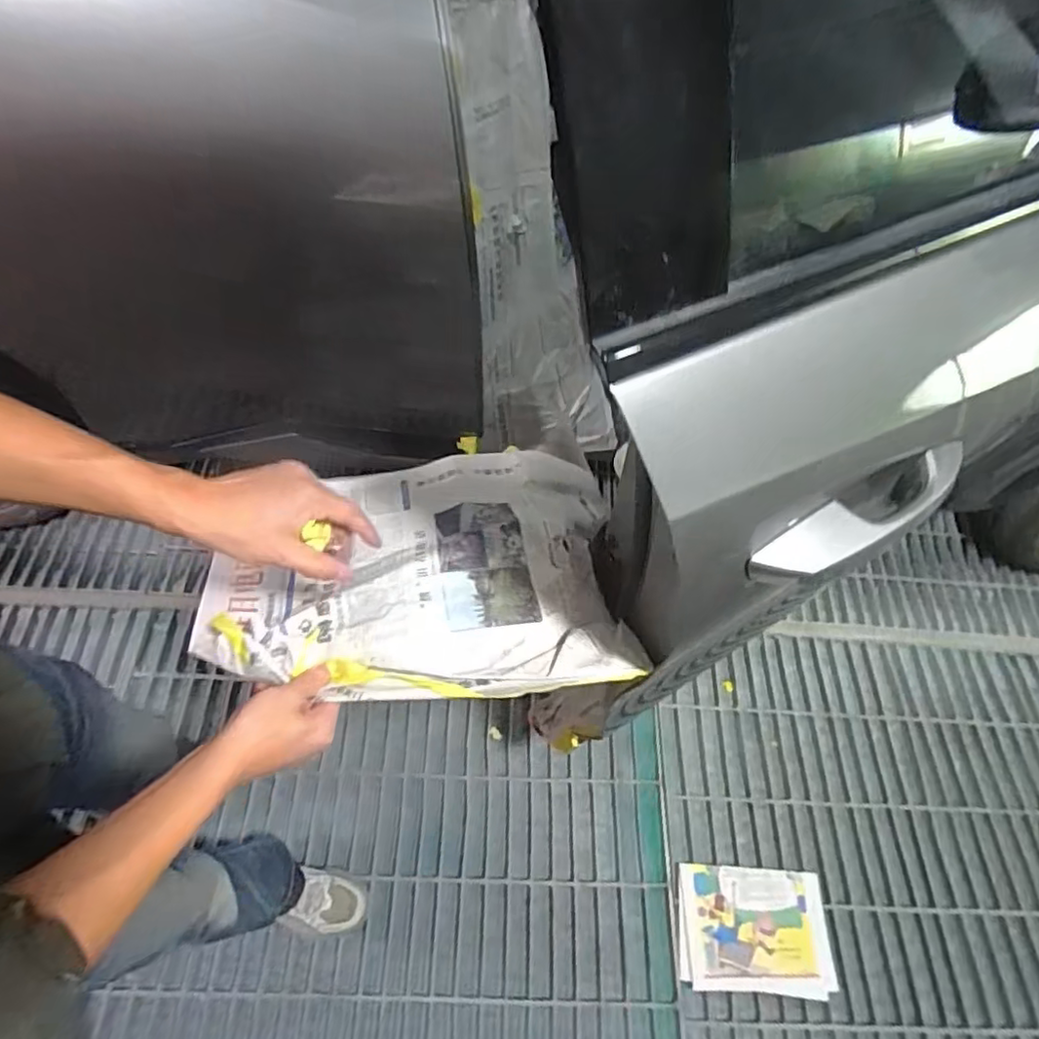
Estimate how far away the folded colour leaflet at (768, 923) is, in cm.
118.0
